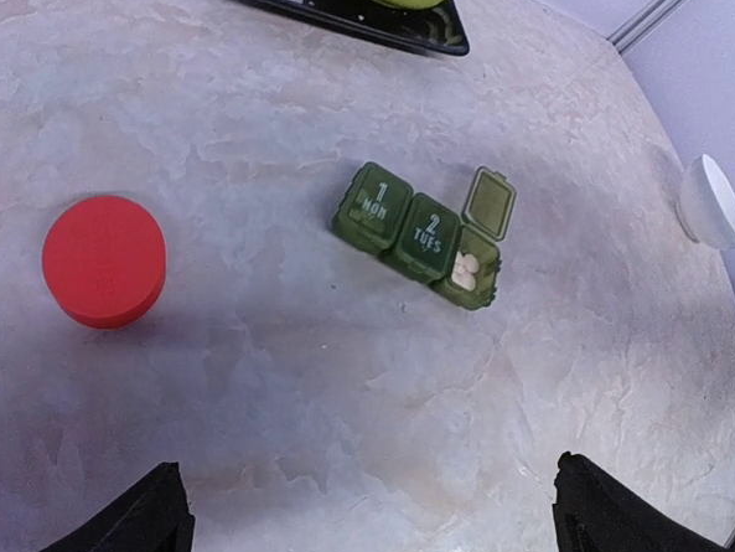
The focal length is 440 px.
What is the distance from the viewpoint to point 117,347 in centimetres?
15.3

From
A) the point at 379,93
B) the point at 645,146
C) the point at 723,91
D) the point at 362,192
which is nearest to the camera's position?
the point at 362,192

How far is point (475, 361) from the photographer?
8.82 inches

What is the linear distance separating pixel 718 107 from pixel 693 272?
13.56 inches

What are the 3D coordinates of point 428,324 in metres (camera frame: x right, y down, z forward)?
(0.031, 0.024, 0.220)

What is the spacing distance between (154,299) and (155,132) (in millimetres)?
90

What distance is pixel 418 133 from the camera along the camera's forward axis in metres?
0.271

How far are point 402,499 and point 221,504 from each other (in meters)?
0.080

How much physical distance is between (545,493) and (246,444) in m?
0.167

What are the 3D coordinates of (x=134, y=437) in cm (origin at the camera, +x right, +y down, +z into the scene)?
(-8.9, 6.2, 14.4)

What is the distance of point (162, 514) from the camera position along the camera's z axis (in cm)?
8.2

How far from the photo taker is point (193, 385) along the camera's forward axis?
0.162 meters

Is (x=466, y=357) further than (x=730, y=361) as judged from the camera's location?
No

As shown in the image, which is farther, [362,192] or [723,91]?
[723,91]

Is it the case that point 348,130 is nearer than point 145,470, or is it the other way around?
point 145,470

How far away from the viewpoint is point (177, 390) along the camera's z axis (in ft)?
0.519

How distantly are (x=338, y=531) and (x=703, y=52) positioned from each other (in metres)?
0.816

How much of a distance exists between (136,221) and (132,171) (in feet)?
0.133

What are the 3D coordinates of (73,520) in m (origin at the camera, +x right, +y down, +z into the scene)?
(-0.110, 0.092, 0.120)

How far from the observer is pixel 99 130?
0.588ft

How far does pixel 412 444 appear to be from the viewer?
0.630ft

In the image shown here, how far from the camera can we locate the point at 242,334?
0.178 metres

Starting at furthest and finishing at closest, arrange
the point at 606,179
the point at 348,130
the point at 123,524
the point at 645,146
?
the point at 645,146 > the point at 606,179 > the point at 348,130 > the point at 123,524
